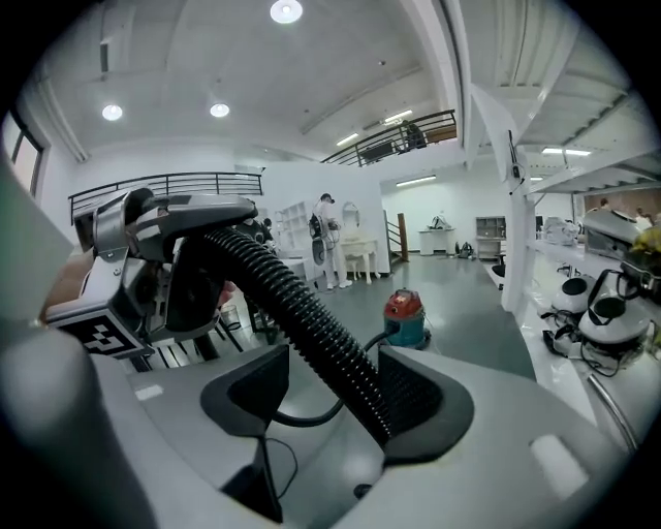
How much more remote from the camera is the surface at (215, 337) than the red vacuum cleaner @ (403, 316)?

Approx. 1.8 feet.

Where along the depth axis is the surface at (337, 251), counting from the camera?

Approx. 8.7 feet.

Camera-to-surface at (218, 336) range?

Approx. 5.2 feet.

